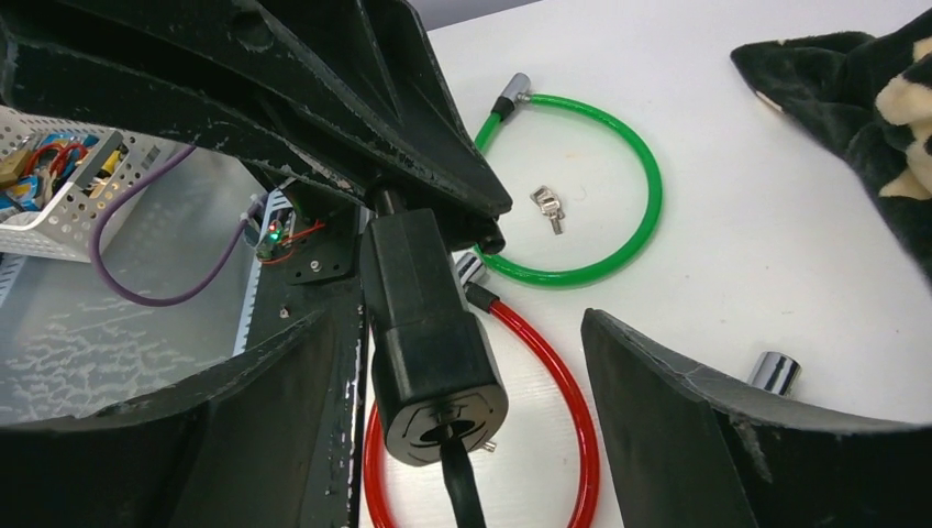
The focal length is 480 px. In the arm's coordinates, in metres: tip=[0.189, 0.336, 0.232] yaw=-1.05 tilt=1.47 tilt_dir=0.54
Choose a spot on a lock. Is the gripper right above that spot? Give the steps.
Lock: pixel (429, 330)
Where the gripper would land: (458, 319)
Offset right in the image ≈ 0.006 m, ignoring height (the point only appears left of the landing spot because of the viewpoint)
Offset up in the image ≈ -0.028 m
Image right, in the arm's axes = (cos(yaw), sin(yaw)) = (cos(-1.05), sin(-1.05)) = (0.498, -0.867)
Image up, in the arm's axes = (-sin(yaw), cos(yaw)) = (0.867, 0.498)
Move = offset right × image right + offset up × image up = 0.006 × (0.498, -0.867) + (-0.028) × (0.867, 0.498) = (-0.021, -0.019) m
New position = tip + move = (0.189, 0.336) + (-0.021, -0.019) = (0.168, 0.317) m
Distance to move = √((-0.021)² + (-0.019)²) = 0.028 m
Lined up (within 0.02 m)? 0.028 ≥ 0.02, so no
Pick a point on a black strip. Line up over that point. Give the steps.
Black strip: pixel (462, 484)
Where the gripper would land: (458, 319)
Offset right in the image ≈ 0.008 m
Offset up in the image ≈ -0.053 m
Image right, in the arm's axes = (cos(yaw), sin(yaw)) = (cos(-1.05), sin(-1.05)) = (0.498, -0.867)
Image up, in the arm's axes = (-sin(yaw), cos(yaw)) = (0.867, 0.498)
Move = offset right × image right + offset up × image up = 0.008 × (0.498, -0.867) + (-0.053) × (0.867, 0.498) = (-0.042, -0.033) m
New position = tip + move = (0.189, 0.336) + (-0.042, -0.033) = (0.147, 0.303) m
Distance to move = √((-0.042)² + (-0.033)²) = 0.053 m
Already lined up (within 0.02 m)? 0.053 ≥ 0.02, so no
